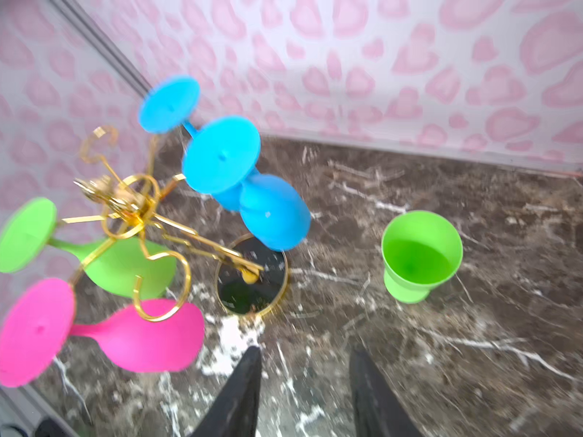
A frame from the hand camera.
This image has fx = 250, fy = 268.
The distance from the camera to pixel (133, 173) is 79.7cm.
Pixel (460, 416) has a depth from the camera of 32.3cm.
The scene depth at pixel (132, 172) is 79.7cm.
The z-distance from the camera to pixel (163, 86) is 29.9cm.
